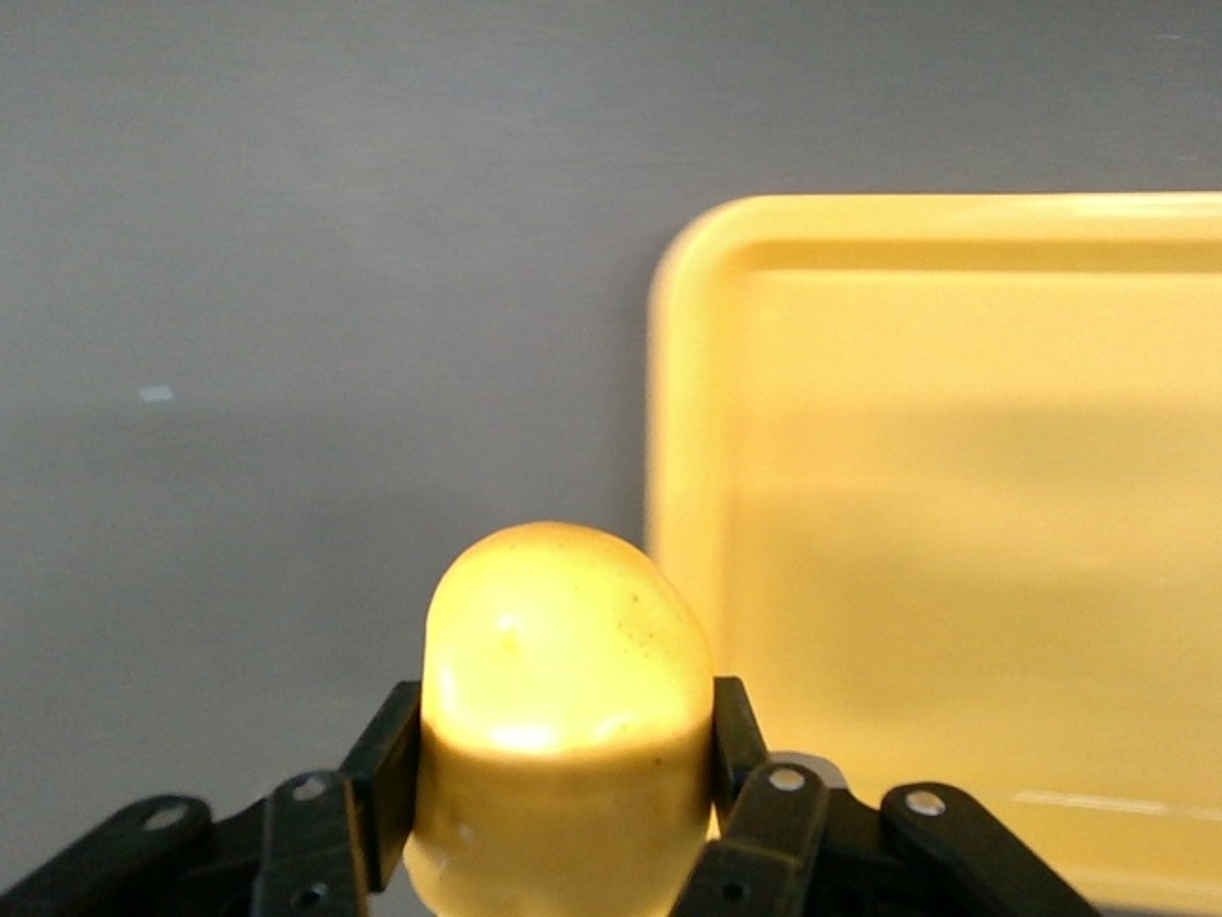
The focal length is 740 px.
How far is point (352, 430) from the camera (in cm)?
31.6
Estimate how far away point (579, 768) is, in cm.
12.8
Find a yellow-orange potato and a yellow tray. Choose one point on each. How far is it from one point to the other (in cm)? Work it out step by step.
Yellow-orange potato: at (558, 688), depth: about 13.2 cm
Yellow tray: at (673, 383), depth: about 26.0 cm
Gap across the image: about 7.5 cm
Depth gap = 26.0 - 13.2 = 12.8 cm
Total distance = sqrt(gap across the image^2 + depth gap^2) = sqrt(7.5^2 + 12.8^2) = 14.8 cm
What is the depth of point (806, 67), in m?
0.256
